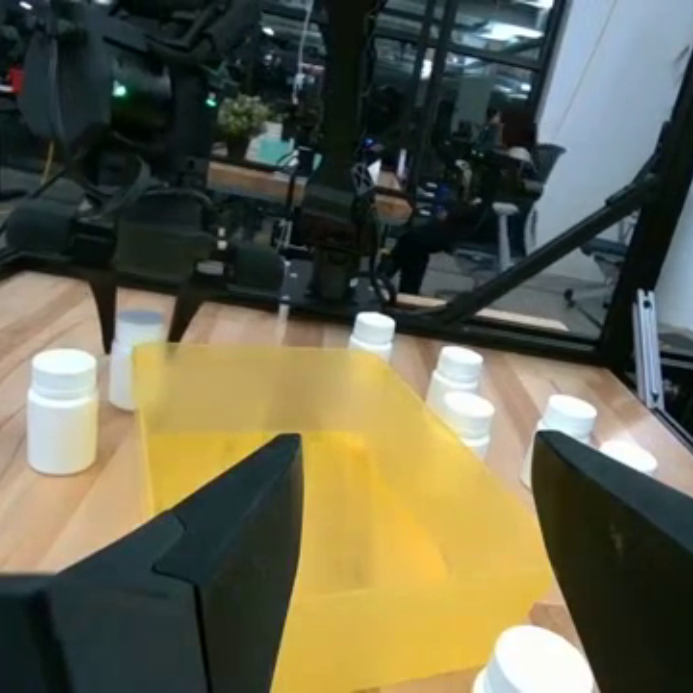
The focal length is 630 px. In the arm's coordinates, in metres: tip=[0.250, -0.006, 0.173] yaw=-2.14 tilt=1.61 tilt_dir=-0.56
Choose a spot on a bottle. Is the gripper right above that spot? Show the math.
Bottle: at (62, 401)
Spot straight below the gripper: below the picture
Error right in the picture ≈ -0.172 m
Error up in the picture ≈ 0.239 m
Picture right, in the arm's axes = (cos(yaw), sin(yaw)) = (cos(-2.14), sin(-2.14)) = (-0.539, -0.842)
Picture up, in the arm's axes = (-sin(yaw), cos(yaw)) = (0.842, -0.539)
Move = error right × picture right + error up × picture up = -0.172 × (-0.539, -0.842) + 0.239 × (0.842, -0.539) = (0.294, 0.016) m
New position = tip + move = (0.250, -0.006) + (0.294, 0.016) = (0.544, 0.010) m
Length of the move = √(0.294² + 0.016²) = 0.294 m
Lined up (within 0.02 m)? 0.294 ≥ 0.02, so no
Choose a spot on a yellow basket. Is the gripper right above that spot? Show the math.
Yellow basket: at (426, 547)
Spot straight below the gripper: below the picture
Error right in the picture ≈ 0.058 m
Error up in the picture ≈ 0.236 m
Picture right, in the arm's axes = (cos(yaw), sin(yaw)) = (cos(-2.14), sin(-2.14)) = (-0.539, -0.842)
Picture up, in the arm's axes = (-sin(yaw), cos(yaw)) = (0.842, -0.539)
Move = error right × picture right + error up × picture up = 0.058 × (-0.539, -0.842) + 0.236 × (0.842, -0.539) = (0.167, -0.176) m
New position = tip + move = (0.250, -0.006) + (0.167, -0.176) = (0.417, -0.182) m
Length of the move = √(0.167² + (-0.176)²) = 0.243 m
Lined up (within 0.02 m)? 0.243 ≥ 0.02, so no
